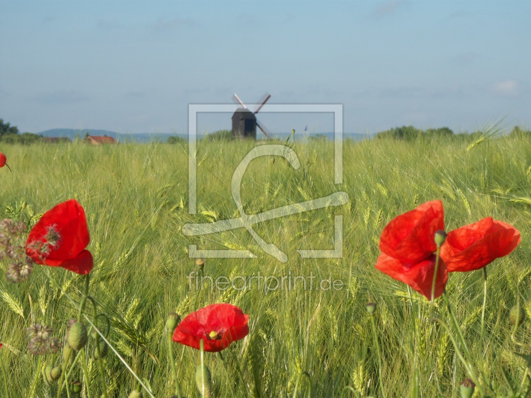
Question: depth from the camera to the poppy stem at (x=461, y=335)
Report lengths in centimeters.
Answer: 71.1

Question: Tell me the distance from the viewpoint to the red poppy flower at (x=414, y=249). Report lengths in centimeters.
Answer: 71.2

